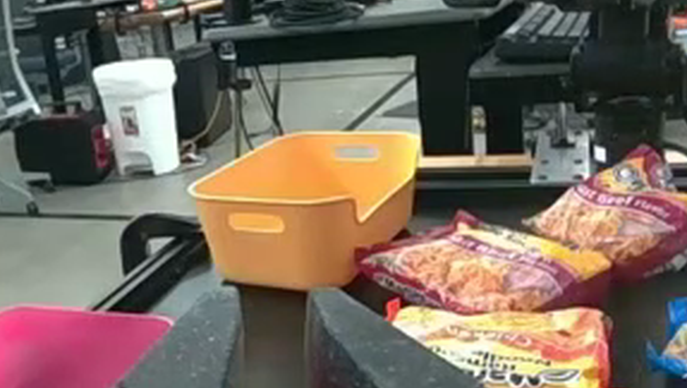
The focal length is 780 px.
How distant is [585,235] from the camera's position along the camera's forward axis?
600 mm

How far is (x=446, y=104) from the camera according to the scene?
1.165 m

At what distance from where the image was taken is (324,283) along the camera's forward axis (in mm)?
588

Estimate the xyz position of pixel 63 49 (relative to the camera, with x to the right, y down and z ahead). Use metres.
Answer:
(-1.587, -0.824, 4.204)

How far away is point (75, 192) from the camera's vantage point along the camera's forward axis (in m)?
3.772

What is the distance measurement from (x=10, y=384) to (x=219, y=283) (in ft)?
0.718

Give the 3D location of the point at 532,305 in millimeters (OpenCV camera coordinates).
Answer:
(114, 69, 512)

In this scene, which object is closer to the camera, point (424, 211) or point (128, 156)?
point (424, 211)

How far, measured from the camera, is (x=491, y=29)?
115.4 centimetres

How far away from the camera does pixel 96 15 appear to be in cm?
398.7

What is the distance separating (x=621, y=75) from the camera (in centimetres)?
68.5

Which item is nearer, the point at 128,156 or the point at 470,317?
the point at 470,317

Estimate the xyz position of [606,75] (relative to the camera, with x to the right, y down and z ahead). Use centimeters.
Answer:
(21.3, -9.9, 68.9)

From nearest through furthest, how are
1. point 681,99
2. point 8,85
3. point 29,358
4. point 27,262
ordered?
point 29,358, point 681,99, point 27,262, point 8,85

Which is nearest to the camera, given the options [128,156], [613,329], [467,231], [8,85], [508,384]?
[508,384]

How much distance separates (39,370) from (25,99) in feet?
11.525

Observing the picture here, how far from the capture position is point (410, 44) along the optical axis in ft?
3.794

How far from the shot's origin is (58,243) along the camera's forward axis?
10.226 feet

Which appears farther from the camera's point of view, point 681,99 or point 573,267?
point 681,99

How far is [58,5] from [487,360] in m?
4.002

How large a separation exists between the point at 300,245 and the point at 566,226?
0.665 ft

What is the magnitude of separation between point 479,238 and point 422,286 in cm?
5.9

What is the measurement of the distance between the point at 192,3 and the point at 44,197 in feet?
4.550
